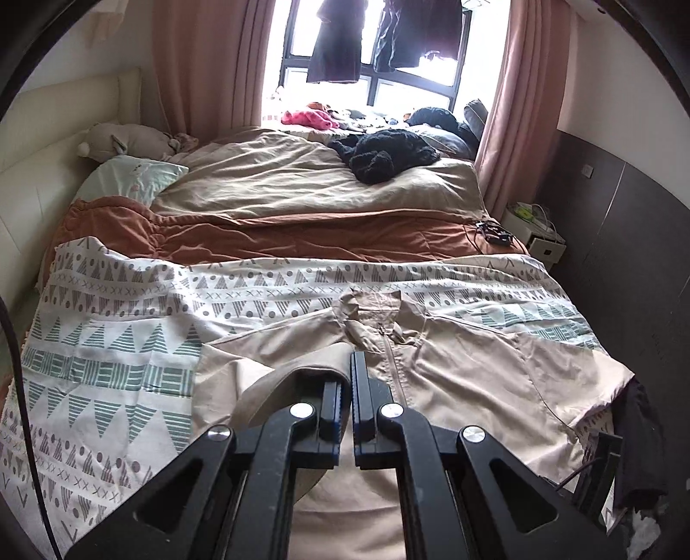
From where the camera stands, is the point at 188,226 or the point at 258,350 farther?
the point at 188,226

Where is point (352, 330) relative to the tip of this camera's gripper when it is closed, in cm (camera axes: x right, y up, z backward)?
(1.7, -3.4, -34.6)

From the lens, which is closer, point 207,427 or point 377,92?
point 207,427

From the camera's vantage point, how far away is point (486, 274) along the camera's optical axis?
70.6cm

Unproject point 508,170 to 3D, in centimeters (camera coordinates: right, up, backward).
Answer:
(98.9, 73.3, -124.8)

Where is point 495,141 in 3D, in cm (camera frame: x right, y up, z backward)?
(88.5, 88.5, -117.7)

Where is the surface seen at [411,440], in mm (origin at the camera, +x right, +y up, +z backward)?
(19, -41, -63)

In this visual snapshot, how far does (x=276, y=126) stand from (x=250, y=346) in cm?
123.4

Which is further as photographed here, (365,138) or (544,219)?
(544,219)

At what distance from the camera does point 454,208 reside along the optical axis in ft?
3.007

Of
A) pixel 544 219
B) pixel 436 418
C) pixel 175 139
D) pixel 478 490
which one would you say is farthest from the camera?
pixel 544 219

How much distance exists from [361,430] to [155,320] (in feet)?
1.713

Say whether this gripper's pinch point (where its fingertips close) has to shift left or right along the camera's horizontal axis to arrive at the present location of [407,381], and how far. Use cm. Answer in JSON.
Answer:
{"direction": "right", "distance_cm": 10.8}

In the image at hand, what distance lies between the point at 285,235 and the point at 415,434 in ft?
2.173

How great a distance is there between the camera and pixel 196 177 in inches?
30.11

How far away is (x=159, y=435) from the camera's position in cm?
27.7

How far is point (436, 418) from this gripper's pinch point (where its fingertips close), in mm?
328

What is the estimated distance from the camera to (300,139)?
111.4 cm

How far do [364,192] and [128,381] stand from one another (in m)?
0.841

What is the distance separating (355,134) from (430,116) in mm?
758

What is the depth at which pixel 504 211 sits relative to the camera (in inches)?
55.10

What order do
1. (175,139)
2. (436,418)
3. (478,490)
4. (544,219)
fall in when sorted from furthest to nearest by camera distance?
(544,219), (175,139), (436,418), (478,490)

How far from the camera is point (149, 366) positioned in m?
0.353

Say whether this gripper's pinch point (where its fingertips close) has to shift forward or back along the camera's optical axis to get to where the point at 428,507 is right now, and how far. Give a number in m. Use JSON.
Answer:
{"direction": "back", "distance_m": 0.089}

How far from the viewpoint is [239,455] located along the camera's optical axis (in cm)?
6.0

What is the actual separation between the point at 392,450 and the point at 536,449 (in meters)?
0.473

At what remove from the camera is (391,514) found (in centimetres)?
25.1
